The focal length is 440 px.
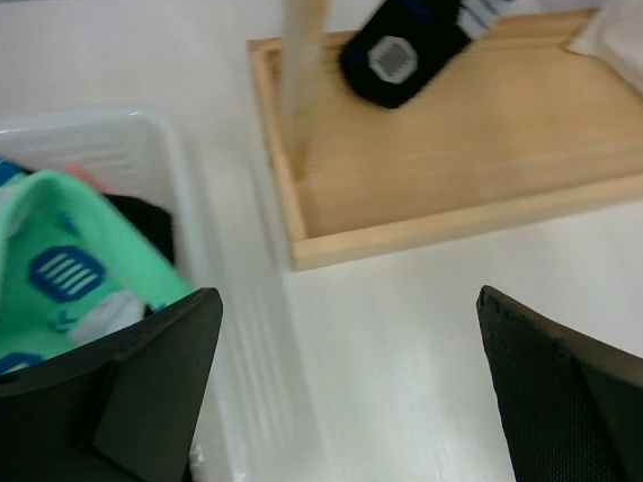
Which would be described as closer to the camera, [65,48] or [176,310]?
[176,310]

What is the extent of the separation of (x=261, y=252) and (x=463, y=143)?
25.7 cm

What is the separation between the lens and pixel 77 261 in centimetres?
33.8

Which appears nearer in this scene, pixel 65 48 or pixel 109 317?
pixel 109 317

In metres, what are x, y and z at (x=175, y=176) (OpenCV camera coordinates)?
(-0.112, -0.049, 0.341)

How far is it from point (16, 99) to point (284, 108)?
0.974ft

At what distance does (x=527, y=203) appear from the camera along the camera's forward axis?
1.386ft

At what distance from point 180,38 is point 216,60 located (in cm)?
4.9

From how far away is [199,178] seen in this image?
1.486 ft

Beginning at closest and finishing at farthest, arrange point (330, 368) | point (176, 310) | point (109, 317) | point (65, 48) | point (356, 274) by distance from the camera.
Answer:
1. point (176, 310)
2. point (109, 317)
3. point (330, 368)
4. point (356, 274)
5. point (65, 48)

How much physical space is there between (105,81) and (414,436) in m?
0.478

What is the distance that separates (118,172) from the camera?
40.0 centimetres

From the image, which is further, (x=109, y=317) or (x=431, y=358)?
(x=431, y=358)

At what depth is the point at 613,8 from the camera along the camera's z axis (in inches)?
19.12

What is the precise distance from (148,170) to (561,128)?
46.3 centimetres

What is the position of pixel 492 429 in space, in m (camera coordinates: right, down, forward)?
(0.160, 0.176, 0.400)

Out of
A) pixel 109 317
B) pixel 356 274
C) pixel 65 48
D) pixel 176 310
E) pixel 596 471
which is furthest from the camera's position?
pixel 65 48

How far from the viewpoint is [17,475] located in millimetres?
66

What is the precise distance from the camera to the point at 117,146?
37.5 centimetres

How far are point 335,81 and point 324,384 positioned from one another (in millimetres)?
328

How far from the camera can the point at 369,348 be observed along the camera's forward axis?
0.414m

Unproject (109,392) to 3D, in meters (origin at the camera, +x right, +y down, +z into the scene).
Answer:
(-0.040, 0.029, 0.085)

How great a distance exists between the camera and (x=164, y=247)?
378 mm
